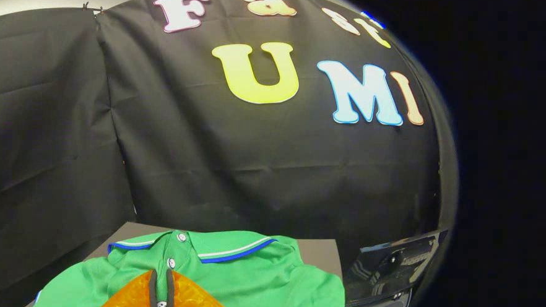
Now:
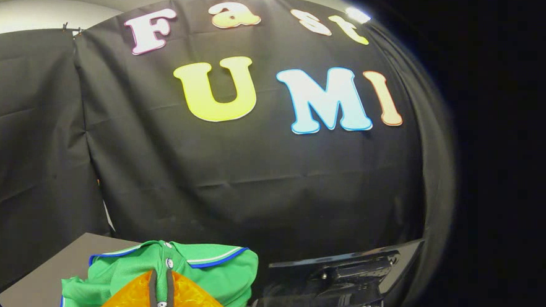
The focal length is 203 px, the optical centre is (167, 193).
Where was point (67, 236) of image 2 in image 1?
[88, 224]
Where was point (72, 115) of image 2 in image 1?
[95, 91]
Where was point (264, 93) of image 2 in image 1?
[305, 80]
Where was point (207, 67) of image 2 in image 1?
[247, 48]
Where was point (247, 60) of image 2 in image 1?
[288, 47]
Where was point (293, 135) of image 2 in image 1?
[334, 123]
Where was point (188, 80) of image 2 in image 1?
[228, 60]
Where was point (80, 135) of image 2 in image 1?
[105, 112]
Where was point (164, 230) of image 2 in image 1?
[196, 217]
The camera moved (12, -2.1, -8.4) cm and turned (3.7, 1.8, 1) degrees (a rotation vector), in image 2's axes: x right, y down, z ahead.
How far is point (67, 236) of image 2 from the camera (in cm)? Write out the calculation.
In image 1: (88, 224)
Lens distortion: too large to triangulate
Depth by eye ~ 84.9 cm
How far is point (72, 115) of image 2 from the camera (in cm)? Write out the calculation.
In image 1: (95, 91)
Lens distortion: too large to triangulate
Depth by eye ~ 82.7 cm
